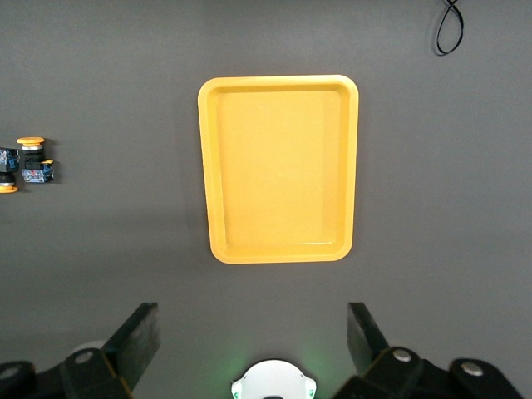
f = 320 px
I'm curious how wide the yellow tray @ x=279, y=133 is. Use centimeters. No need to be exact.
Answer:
roughly 27cm
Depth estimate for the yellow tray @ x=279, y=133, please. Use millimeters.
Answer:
roughly 570mm
